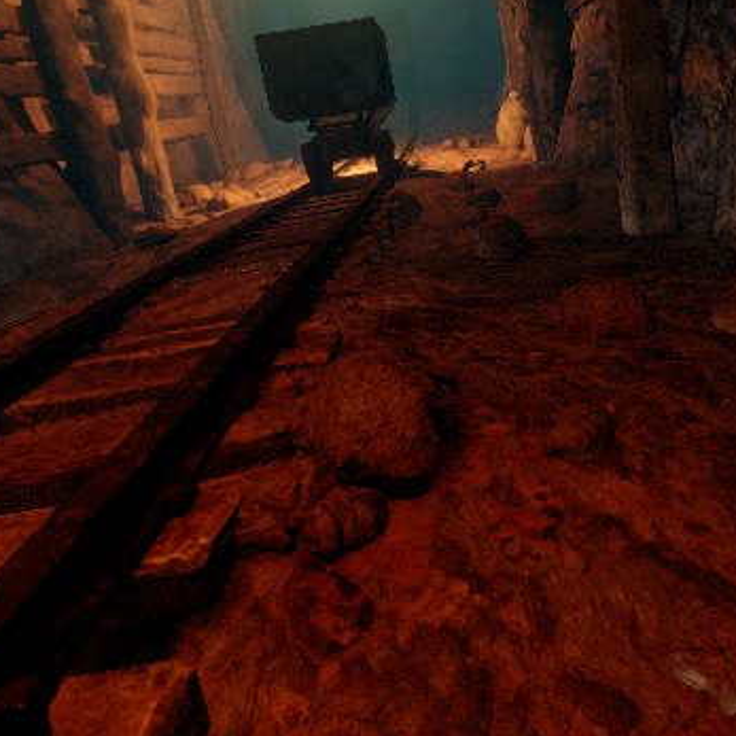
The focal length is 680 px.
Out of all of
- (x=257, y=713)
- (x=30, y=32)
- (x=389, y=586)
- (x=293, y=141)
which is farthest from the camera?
(x=293, y=141)

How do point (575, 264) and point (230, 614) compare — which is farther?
point (575, 264)

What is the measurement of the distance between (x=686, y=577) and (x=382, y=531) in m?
0.52

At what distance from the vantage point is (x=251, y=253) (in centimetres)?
392

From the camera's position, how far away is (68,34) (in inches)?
229

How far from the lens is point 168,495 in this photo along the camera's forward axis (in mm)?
1263

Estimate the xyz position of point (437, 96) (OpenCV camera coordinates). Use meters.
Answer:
(1.47, -5.78, 13.63)

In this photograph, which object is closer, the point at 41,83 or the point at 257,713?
the point at 257,713

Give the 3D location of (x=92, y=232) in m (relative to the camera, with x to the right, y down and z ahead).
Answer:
(-2.30, -1.21, 6.11)

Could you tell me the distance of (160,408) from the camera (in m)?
1.52

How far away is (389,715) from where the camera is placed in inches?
41.4

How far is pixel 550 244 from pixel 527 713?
2944mm

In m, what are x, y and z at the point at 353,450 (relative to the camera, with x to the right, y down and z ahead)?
(-0.02, 0.15, 1.37)

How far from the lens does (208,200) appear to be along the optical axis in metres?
7.85

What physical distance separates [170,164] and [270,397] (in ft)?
29.9

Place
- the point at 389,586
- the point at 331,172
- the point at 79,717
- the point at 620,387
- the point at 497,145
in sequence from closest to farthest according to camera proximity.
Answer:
1. the point at 79,717
2. the point at 389,586
3. the point at 620,387
4. the point at 331,172
5. the point at 497,145

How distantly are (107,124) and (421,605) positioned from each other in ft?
27.8

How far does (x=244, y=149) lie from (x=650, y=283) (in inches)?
384

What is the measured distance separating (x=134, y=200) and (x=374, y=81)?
13.9 ft

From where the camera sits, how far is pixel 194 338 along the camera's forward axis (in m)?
2.34

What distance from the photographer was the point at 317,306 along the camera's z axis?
7.89 feet

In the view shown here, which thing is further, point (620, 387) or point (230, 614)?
point (620, 387)

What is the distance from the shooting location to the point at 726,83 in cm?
337
